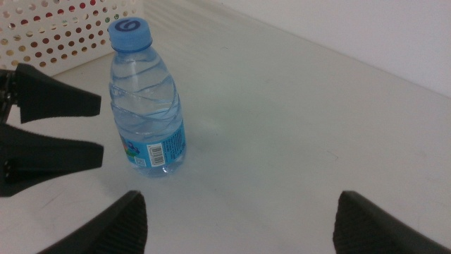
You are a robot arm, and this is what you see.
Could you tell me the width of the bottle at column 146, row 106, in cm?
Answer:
5.9 centimeters
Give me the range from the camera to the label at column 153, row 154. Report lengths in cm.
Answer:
31.9 centimeters
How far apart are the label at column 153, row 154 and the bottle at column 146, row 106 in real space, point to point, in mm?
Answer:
58 millimeters
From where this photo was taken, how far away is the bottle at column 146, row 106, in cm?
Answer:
28.2 centimeters
